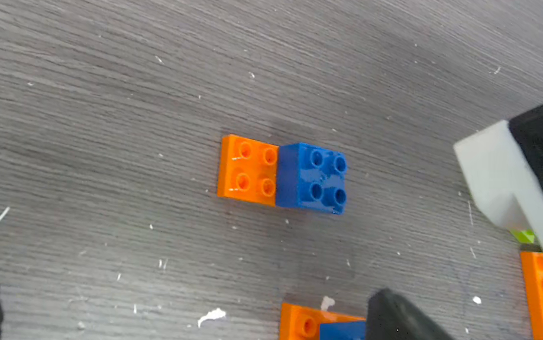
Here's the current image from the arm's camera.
Question: Let me check the distance from the spot at pixel (433, 54) to the spot at pixel (167, 38). In centimeters, please.
Answer: Roughly 24.2 centimetres.

Question: Can you tell if the spot at pixel (118, 1) is more than 30 centimetres away from the camera?
Answer: Nope.

Question: If you measured straight from the spot at pixel (276, 9) to the spot at pixel (118, 1) with a ruler, what would you get in centimeters?
Answer: Estimated: 11.2 centimetres.

Question: depth from camera for the spot at pixel (276, 9)
In centimeters, please.
Answer: It's 26.6 centimetres away.

Question: Is the spot at pixel (390, 186) or is the spot at pixel (167, 38) the farther one from the camera?
Answer: The spot at pixel (390, 186) is further.

Question: I need the actual distance from the spot at pixel (390, 186) to the spot at pixel (449, 14), not the on-screen one. In centimeters, please.
Answer: Looks like 17.8 centimetres.

Question: From the camera, how far is the spot at pixel (38, 335) in centimeters?
Answer: Its depth is about 16.5 centimetres.

